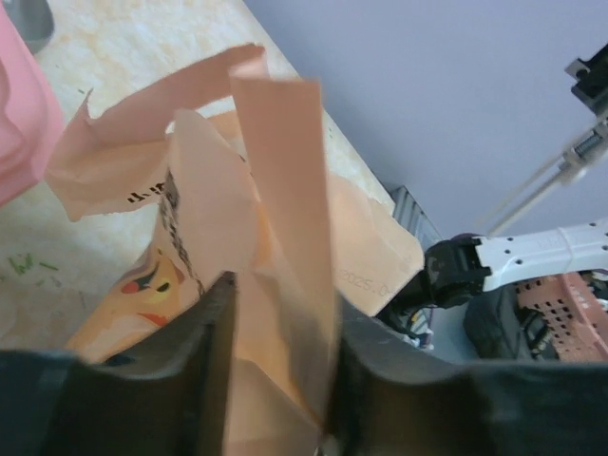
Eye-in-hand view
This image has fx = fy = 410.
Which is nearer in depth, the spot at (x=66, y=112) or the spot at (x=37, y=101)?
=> The spot at (x=37, y=101).
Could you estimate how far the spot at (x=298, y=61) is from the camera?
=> Roughly 0.833 m.
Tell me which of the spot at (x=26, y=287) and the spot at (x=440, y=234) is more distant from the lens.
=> The spot at (x=440, y=234).
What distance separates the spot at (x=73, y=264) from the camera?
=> Roughly 0.323 m.
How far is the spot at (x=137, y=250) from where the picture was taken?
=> Roughly 0.372 m.
